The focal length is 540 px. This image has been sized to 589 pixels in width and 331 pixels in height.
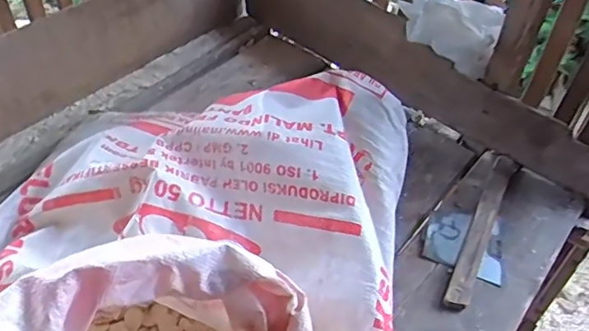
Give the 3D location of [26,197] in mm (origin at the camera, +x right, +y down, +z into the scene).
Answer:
(-341, 40, 692)

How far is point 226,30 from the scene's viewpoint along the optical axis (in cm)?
115.3

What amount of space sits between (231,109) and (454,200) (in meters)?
0.36

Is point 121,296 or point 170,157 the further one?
point 170,157

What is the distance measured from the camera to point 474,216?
0.76 metres

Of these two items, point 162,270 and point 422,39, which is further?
point 422,39

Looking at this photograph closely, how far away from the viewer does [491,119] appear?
2.700 ft

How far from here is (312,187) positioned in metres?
0.61

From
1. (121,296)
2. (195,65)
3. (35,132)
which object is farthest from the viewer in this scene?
(195,65)

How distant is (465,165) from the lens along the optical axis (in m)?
0.86

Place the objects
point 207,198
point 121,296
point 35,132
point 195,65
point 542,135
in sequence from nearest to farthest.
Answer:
point 121,296 → point 207,198 → point 542,135 → point 35,132 → point 195,65

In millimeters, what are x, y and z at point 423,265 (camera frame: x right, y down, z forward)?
(170, 132, 719)

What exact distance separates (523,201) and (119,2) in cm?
73.4

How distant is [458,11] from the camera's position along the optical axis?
77.2 centimetres

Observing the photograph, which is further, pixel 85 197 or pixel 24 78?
pixel 24 78

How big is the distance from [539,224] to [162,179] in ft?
1.75

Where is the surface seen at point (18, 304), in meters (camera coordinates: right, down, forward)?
(-0.212, 0.107, 0.417)

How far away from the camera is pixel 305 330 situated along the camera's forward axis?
51.6cm

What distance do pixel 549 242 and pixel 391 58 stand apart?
0.40 m

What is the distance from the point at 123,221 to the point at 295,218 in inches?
8.11

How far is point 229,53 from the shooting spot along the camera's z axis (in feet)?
3.58

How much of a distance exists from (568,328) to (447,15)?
1.13m

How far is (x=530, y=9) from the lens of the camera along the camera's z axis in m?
0.73
